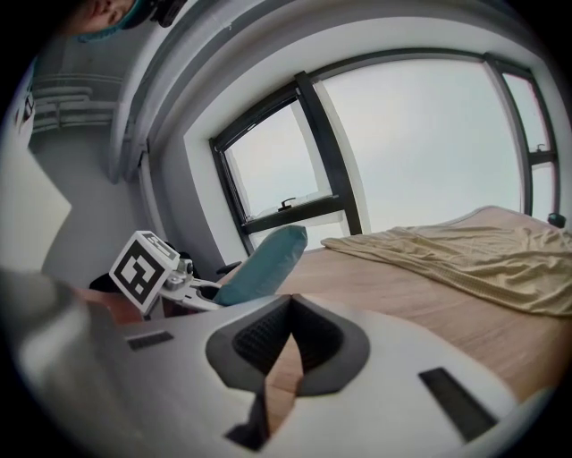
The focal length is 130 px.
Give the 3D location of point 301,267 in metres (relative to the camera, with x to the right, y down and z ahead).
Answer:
(0.049, 0.159, 0.517)

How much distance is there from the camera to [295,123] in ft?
2.676

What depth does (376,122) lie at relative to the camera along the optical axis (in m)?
0.628

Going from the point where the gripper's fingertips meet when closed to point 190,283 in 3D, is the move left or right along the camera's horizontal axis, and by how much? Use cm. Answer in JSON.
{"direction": "left", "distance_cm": 13.9}

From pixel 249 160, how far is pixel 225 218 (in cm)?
53.0

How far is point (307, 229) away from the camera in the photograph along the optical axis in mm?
1018

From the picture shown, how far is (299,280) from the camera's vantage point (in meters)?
0.432

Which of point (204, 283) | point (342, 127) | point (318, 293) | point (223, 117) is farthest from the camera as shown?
point (223, 117)

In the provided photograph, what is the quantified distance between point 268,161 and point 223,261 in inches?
33.76

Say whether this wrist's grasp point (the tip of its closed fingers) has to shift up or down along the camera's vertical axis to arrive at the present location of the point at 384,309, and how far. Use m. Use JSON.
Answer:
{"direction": "down", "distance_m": 0.113}

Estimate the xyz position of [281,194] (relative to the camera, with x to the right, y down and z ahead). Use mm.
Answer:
(-56, -252, 1036)

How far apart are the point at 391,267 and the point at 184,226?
1.508m

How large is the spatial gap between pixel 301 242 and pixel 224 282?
0.587 m

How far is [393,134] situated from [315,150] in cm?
51.9

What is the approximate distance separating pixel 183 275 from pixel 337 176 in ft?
2.705

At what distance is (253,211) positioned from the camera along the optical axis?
47.00 inches

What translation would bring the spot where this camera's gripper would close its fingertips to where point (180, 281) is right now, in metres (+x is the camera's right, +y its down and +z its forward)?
(-0.130, 0.016, 0.029)

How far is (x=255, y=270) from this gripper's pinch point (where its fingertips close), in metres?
0.073

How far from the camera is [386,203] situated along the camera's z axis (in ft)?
2.498

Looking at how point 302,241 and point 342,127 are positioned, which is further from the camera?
point 342,127

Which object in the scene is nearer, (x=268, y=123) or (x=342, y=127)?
(x=342, y=127)

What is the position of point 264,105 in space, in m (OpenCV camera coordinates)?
(-0.185, -0.898, 0.788)

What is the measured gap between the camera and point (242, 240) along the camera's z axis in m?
1.185

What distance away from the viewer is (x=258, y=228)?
1.153 m

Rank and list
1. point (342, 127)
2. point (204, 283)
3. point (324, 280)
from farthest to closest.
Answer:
point (342, 127) > point (324, 280) > point (204, 283)

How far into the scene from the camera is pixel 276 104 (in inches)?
29.70
